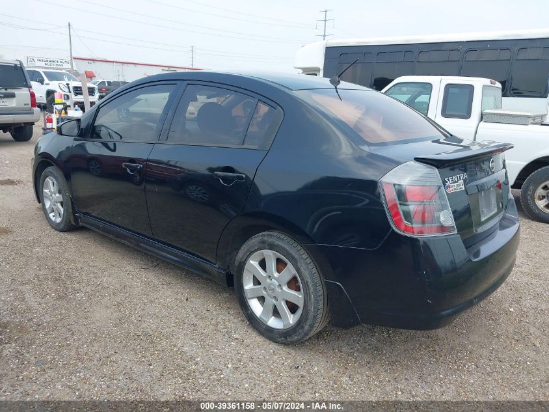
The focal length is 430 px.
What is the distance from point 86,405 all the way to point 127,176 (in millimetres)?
1776

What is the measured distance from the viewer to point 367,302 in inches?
91.2

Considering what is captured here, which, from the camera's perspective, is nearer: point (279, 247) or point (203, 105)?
point (279, 247)

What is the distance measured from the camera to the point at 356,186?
2257mm

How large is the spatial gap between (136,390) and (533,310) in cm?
291

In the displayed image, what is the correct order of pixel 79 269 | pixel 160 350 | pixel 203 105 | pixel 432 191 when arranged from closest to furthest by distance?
1. pixel 432 191
2. pixel 160 350
3. pixel 203 105
4. pixel 79 269

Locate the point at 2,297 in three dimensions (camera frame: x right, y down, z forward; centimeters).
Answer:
(-200, 68, 315)

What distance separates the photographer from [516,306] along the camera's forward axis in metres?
3.33

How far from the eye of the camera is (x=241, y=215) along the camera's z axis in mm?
2701

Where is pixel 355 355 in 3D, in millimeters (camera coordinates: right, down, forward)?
(505, 929, 2664)

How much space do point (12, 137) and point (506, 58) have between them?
13.0 metres

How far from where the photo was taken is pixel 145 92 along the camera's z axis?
3581 millimetres

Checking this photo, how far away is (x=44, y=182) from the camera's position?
4.53 metres

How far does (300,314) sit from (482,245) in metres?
1.12

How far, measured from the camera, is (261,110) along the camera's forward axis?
279 centimetres

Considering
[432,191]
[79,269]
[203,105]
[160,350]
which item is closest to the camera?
[432,191]

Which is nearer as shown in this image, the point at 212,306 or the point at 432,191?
the point at 432,191

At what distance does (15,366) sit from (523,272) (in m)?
4.12

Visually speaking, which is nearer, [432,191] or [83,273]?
[432,191]

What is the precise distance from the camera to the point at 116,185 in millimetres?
3542

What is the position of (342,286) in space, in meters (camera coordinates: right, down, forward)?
(0.38, 0.45, 2.36)

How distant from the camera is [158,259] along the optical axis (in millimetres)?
3946

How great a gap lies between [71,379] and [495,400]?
2.30 metres
